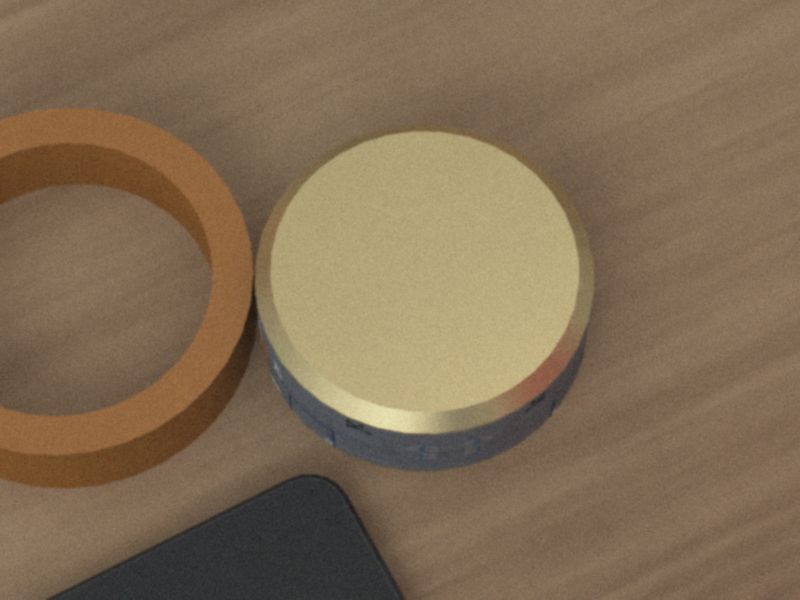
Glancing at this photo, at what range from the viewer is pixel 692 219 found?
0.73 m

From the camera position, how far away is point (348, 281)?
68.6cm

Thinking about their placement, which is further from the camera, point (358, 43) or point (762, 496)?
point (358, 43)

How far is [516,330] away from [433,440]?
0.03 m

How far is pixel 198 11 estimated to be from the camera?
758mm

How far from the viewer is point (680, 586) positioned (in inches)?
27.20

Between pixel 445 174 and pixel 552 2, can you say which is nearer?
pixel 445 174

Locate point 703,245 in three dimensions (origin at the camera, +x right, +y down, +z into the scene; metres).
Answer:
(0.080, -0.014, 0.729)

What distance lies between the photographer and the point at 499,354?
2.226ft

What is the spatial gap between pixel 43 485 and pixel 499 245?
131 mm

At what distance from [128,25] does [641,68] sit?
0.14 meters

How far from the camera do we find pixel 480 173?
0.70 metres

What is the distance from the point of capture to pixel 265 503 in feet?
2.27

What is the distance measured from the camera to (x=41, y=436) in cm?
68.1

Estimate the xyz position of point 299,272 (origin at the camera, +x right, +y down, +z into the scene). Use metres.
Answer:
(-0.025, -0.007, 0.687)

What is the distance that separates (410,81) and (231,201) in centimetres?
7.1

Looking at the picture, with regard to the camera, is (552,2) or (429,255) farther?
(552,2)

